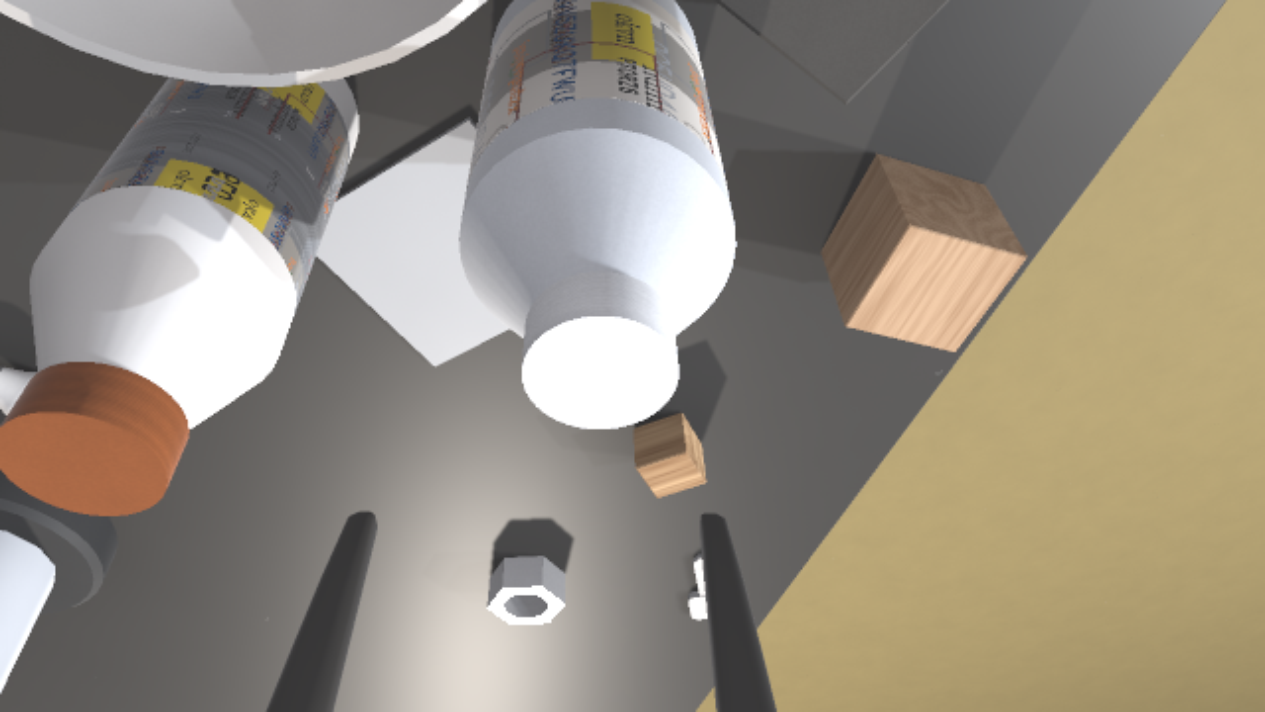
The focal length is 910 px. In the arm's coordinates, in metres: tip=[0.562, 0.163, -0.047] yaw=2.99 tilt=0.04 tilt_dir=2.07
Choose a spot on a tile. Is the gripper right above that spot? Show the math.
Tile: at (414, 248)
Spot straight below the gripper: (545, 371)
Error right in the picture ≈ -0.051 m
Error up in the picture ≈ -0.064 m, after correcting for the viewing angle (in raw pixels, the point is above the landing spot)
Picture right, in the arm's axes = (cos(yaw), sin(yaw)) = (cos(2.99), sin(2.99)) = (-0.989, 0.151)
Picture up, in the arm's axes = (-sin(yaw), cos(yaw)) = (-0.151, -0.989)
Move = error right · picture right + error up · picture up = -0.051 · (-0.989, 0.151) + (-0.064) · (-0.151, -0.989) = (0.060, 0.056) m
Goal = tip + move = (0.562, 0.163) + (0.060, 0.056) = (0.622, 0.219) m
Length of the move = √(0.060² + 0.056²) = 0.082 m
Lined up (within 0.02 m)? 0.082 ≥ 0.02, so no
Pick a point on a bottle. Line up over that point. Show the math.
Bottle: at (595, 202)
Spot straight below the gripper: (545, 371)
Error right in the picture ≈ 0.010 m
Error up in the picture ≈ 0.020 m
Picture right, in the arm's axes = (cos(yaw), sin(yaw)) = (cos(2.99), sin(2.99)) = (-0.989, 0.151)
Picture up, in the arm's axes = (-sin(yaw), cos(yaw)) = (-0.151, -0.989)
Move = error right · picture right + error up · picture up = 0.010 · (-0.989, 0.151) + 0.020 · (-0.151, -0.989) = (-0.013, -0.018) m
Goal = tip + move = (0.562, 0.163) + (-0.013, -0.018) = (0.549, 0.145) m
Length of the move = √((-0.013)² + (-0.018)²) = 0.022 m
Already lined up (within 0.02 m)? 0.022 ≥ 0.02, so no
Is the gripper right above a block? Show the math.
Block: at (920, 254)
Spot straight below the gripper: (545, 371)
Error right in the picture ≈ 0.106 m
Error up in the picture ≈ -0.038 m, after correcting for the viewing angle (in raw pixels, the point is above the landing spot)
Picture right, in the arm's axes = (cos(yaw), sin(yaw)) = (cos(2.99), sin(2.99)) = (-0.989, 0.151)
Picture up, in the arm's axes = (-sin(yaw), cos(yaw)) = (-0.151, -0.989)
Move = error right · picture right + error up · picture up = 0.106 · (-0.989, 0.151) + (-0.038) · (-0.151, -0.989) = (-0.099, 0.054) m
Goal = tip + move = (0.562, 0.163) + (-0.099, 0.054) = (0.463, 0.217) m
Length of the move = √((-0.099)² + 0.054²) = 0.113 m
Lined up (within 0.02 m)? 0.113 ≥ 0.02, so no
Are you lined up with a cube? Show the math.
Cube: at (669, 455)
Spot straight below the gripper: (545, 371)
Error right in the picture ≈ 0.039 m
Error up in the picture ≈ -0.150 m
Picture right, in the arm's axes = (cos(yaw), sin(yaw)) = (cos(2.99), sin(2.99)) = (-0.989, 0.151)
Picture up, in the arm's axes = (-sin(yaw), cos(yaw)) = (-0.151, -0.989)
Move = error right · picture right + error up · picture up = 0.039 · (-0.989, 0.151) + (-0.150) · (-0.151, -0.989) = (-0.016, 0.154) m
Goal = tip + move = (0.562, 0.163) + (-0.016, 0.154) = (0.546, 0.317) m
Length of the move = √((-0.016)² + 0.154²) = 0.155 m
Lined up (within 0.02 m)? 0.155 ≥ 0.02, so no
